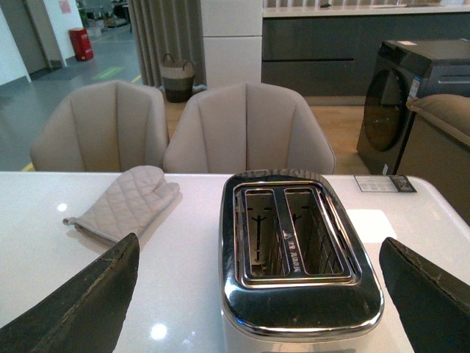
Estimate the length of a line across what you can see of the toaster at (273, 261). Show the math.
True span ≈ 15.1 cm
Endpoints: (219, 261), (369, 261)
Apparent span = 369 − 219 = 150 px
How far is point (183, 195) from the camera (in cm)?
70.4
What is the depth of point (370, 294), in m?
0.259
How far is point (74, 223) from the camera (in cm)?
57.7
